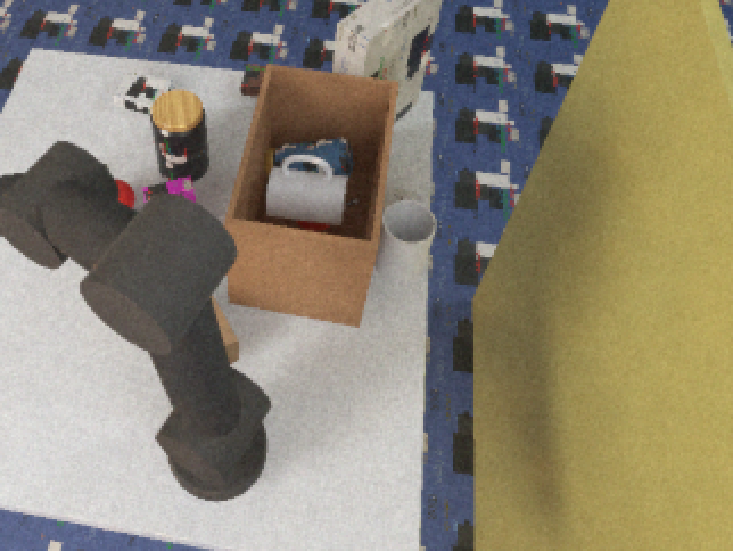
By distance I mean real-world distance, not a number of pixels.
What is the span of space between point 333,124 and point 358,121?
0.041m

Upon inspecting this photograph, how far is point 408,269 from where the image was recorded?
1.207 m

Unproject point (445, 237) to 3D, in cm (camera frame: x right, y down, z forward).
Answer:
(20.9, -10.7, 220.3)

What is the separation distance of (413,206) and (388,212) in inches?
1.56

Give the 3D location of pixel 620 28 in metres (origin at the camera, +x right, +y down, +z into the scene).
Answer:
(0.378, -0.375, 1.218)

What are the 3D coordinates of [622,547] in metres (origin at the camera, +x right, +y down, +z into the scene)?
(0.297, 0.319, 1.051)

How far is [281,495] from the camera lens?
1055 mm

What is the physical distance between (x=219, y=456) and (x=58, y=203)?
1.158ft

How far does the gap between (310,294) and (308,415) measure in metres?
0.166

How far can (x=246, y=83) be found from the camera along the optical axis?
4.548 feet

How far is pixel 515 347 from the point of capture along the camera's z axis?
1639 millimetres

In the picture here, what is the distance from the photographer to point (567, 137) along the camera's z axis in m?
1.428

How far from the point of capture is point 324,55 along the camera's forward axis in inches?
99.19

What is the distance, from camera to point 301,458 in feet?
3.552

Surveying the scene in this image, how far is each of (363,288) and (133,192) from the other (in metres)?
0.418

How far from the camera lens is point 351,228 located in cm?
127.7

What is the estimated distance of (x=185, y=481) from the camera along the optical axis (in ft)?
3.316
